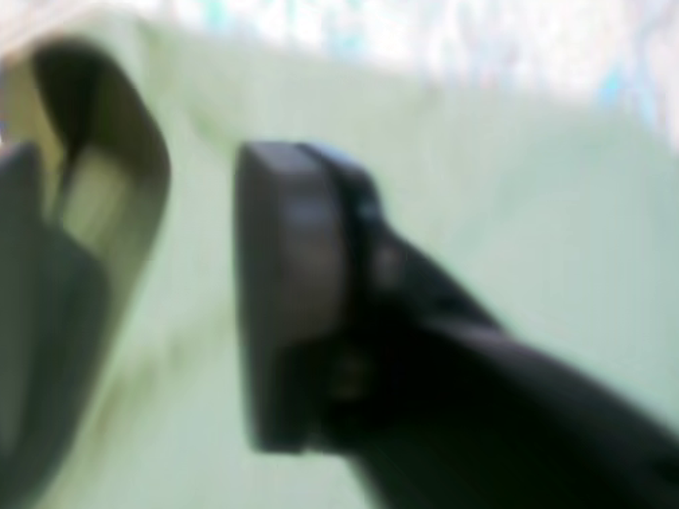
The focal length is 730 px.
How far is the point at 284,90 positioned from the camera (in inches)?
9.89

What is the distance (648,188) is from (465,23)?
0.169m

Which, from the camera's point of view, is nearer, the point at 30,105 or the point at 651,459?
the point at 651,459

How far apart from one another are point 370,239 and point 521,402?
27 millimetres

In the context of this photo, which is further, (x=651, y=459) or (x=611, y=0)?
(x=611, y=0)

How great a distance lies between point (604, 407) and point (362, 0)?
0.785ft

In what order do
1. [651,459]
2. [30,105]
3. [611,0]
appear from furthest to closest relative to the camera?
1. [611,0]
2. [30,105]
3. [651,459]

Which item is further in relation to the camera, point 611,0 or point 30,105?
point 611,0

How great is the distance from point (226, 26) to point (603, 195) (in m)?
0.240

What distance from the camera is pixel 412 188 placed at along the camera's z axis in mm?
296

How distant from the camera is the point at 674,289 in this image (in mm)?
455

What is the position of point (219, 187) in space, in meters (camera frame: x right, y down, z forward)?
(-0.037, -0.021, 0.223)

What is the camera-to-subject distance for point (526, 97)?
362 millimetres

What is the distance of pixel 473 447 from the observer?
80 mm

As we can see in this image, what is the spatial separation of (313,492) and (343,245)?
17.2cm

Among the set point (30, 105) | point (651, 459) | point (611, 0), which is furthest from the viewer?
point (611, 0)

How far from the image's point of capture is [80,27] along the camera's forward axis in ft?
0.642

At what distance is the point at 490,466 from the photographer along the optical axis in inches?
3.07

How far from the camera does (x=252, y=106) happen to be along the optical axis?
239 millimetres

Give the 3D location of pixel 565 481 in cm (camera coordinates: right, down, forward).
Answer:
(1.8, 1.9, 6.9)

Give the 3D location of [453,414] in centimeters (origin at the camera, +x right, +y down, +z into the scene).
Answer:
(1.1, 1.7, 8.2)

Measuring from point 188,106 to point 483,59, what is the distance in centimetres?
16.4

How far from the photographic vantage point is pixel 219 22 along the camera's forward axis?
0.765 ft
